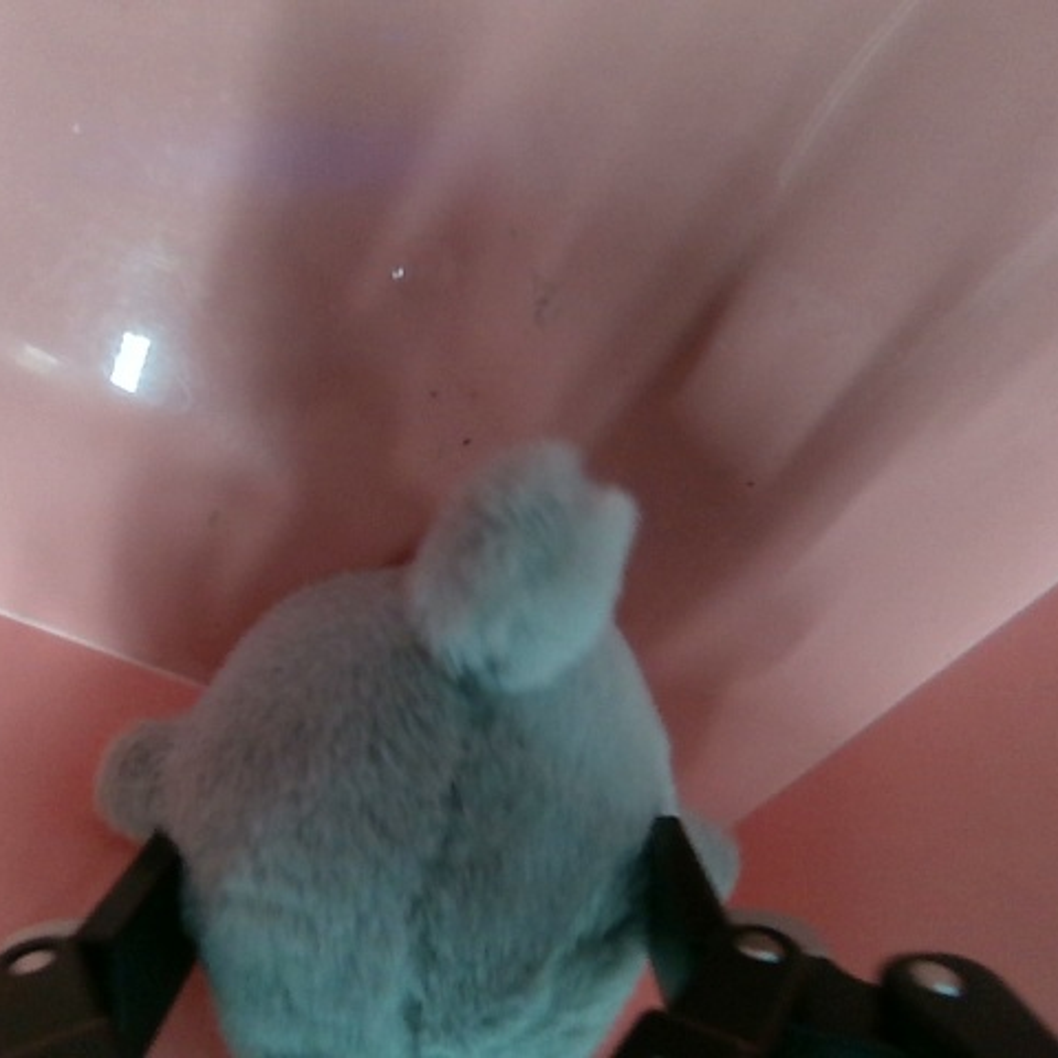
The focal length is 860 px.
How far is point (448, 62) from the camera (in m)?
0.117
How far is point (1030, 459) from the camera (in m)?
0.165
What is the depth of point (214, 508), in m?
0.163
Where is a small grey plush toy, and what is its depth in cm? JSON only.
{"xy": [413, 787], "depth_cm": 12.8}
